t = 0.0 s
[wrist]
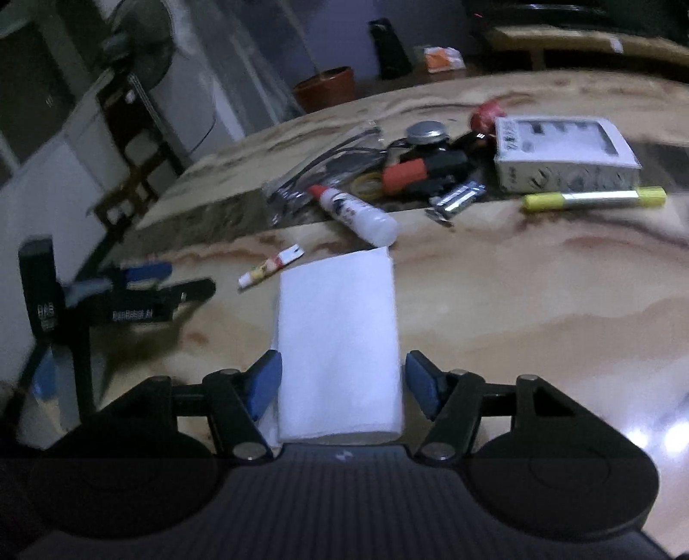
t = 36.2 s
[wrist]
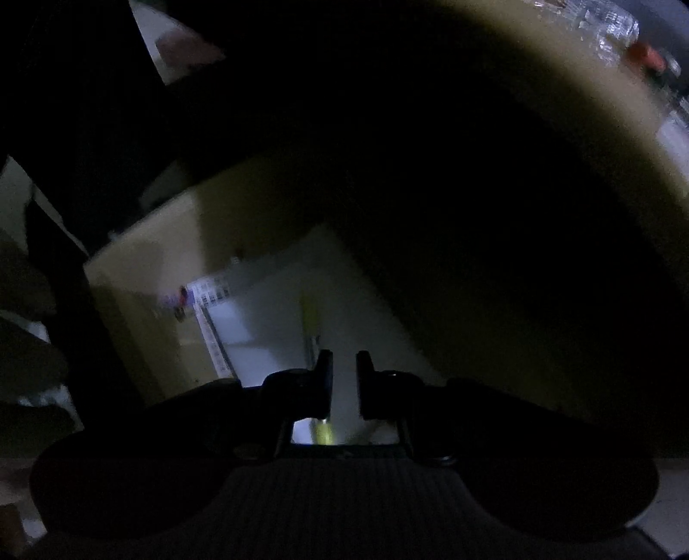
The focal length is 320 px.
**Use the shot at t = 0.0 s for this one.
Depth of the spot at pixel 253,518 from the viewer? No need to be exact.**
The camera is 4 cm from the spot at pixel 253,518.

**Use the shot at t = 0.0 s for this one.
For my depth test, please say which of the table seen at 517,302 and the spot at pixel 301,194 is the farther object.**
The spot at pixel 301,194 is further.

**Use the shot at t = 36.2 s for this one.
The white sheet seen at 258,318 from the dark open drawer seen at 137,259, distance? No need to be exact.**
Looks like 11 cm.

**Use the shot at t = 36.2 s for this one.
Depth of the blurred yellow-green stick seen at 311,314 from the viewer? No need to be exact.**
About 26 cm.

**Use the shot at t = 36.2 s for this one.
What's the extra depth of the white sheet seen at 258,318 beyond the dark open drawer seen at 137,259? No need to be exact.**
by 5 cm

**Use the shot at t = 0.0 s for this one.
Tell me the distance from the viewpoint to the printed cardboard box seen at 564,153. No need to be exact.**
It's 19 cm away.

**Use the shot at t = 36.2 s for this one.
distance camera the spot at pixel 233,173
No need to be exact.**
Estimated at 22 cm.

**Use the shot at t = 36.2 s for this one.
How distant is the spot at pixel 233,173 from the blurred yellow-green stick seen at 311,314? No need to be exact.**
I get 13 cm.

